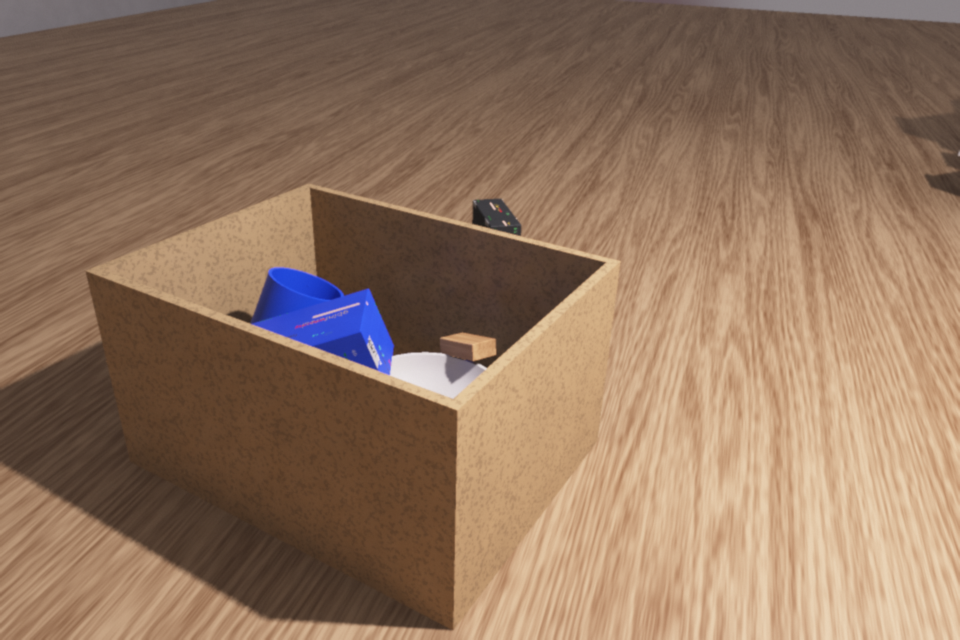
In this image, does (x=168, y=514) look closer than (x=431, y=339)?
Yes

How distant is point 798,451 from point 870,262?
615 millimetres

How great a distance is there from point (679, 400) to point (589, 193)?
2.454 feet

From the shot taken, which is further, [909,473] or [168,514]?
[909,473]

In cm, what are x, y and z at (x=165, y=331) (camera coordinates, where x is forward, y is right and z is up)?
(67.7, -27.5, -1.0)

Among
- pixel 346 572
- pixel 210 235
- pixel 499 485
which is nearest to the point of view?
pixel 499 485

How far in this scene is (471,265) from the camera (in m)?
0.843

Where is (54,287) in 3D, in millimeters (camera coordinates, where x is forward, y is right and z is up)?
(1154, -634, 48)

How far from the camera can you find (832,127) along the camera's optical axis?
2.141 metres

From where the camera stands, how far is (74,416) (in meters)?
0.876

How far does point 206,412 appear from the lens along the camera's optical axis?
2.282 feet

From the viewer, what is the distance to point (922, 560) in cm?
72.0

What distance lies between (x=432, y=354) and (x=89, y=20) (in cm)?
335.5

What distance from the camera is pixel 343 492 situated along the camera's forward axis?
63.7 centimetres

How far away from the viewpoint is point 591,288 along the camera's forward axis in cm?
70.6

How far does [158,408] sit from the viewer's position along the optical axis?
73.6cm

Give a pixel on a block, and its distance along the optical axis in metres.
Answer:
[468,346], 0.769 metres

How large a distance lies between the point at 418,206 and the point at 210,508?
86.1cm
